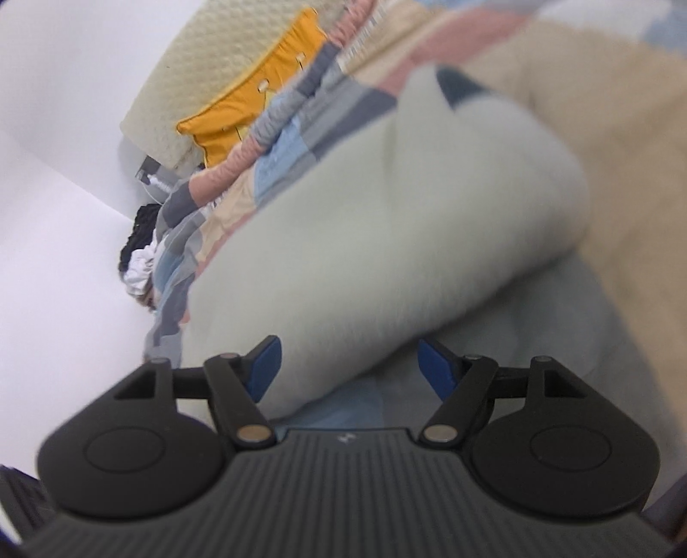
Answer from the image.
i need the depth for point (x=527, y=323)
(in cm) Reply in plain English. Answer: The depth of point (x=527, y=323) is 15.4 cm.
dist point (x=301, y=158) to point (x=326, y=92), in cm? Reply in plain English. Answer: The estimated distance from point (x=326, y=92) to point (x=301, y=158) is 21.3 cm.
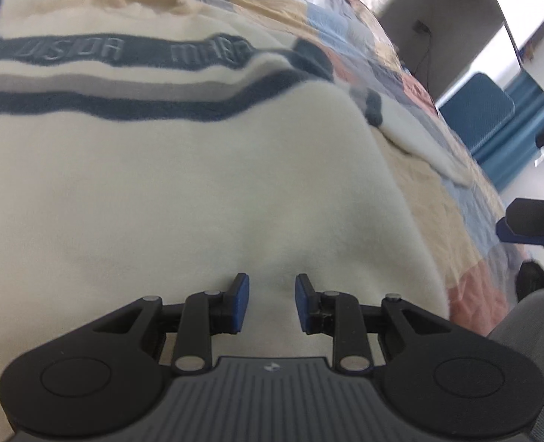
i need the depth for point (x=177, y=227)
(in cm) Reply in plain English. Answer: The depth of point (x=177, y=227) is 16.9 cm.
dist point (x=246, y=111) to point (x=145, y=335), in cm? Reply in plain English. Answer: The estimated distance from point (x=145, y=335) to point (x=246, y=111) is 21.9 cm.
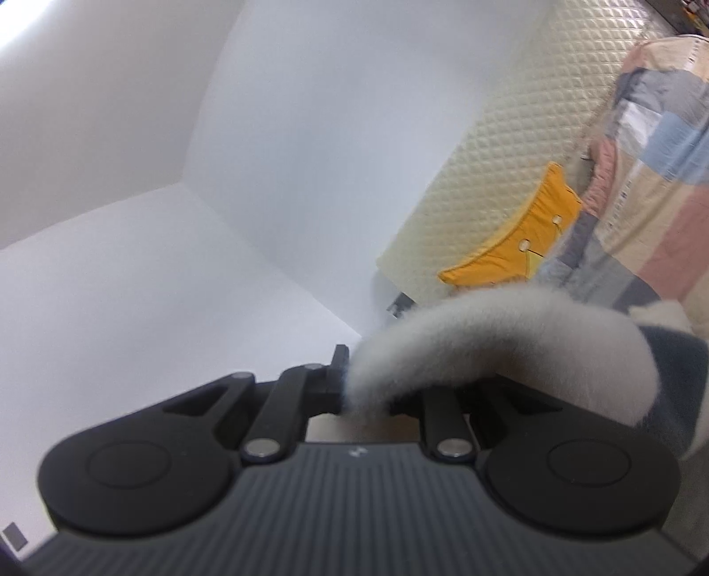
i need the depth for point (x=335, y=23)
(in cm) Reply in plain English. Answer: The depth of point (x=335, y=23) is 135.1 cm.
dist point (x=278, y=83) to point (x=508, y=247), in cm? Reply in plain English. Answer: The estimated distance from point (x=508, y=247) to point (x=278, y=83) is 151.4 cm.
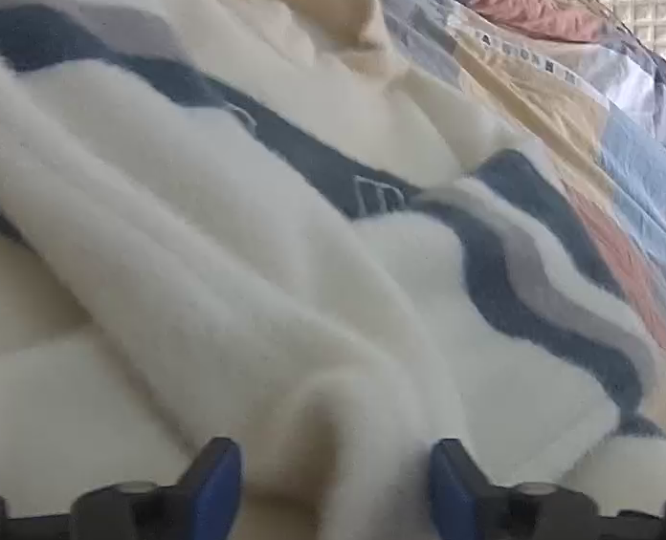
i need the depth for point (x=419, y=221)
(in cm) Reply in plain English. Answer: The depth of point (x=419, y=221) is 34.2 cm.
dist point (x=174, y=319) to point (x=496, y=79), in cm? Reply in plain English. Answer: The estimated distance from point (x=496, y=79) to point (x=174, y=319) is 68.1 cm.
